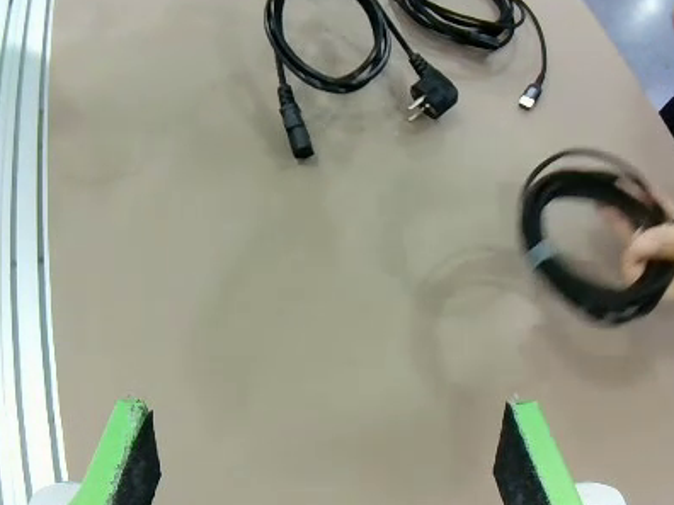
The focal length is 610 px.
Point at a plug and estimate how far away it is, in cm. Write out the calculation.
Pixel: (434, 94)
Endpoints: (412, 87), (455, 87)
Apparent size = 455 − 412 = 43 px
True size ≈ 3.7 cm
Depth = focal length × true size / apparent size = 610 × 3.7 / 43 = 52.5 cm
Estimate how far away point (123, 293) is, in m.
0.423
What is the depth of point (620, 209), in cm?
46.1
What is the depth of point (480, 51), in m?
0.574
